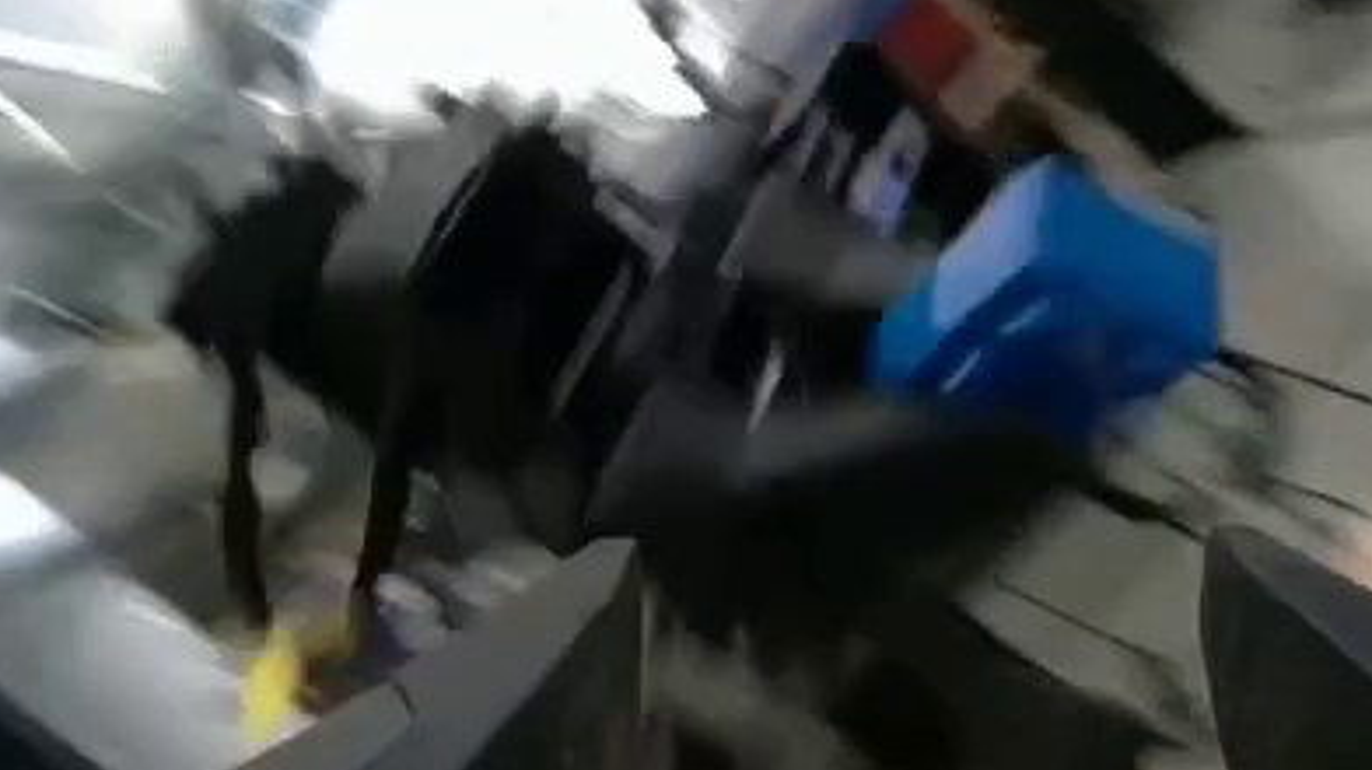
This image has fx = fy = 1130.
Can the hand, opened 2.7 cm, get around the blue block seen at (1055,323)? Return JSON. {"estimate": false}
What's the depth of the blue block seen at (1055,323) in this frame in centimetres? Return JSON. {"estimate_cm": 17.7}
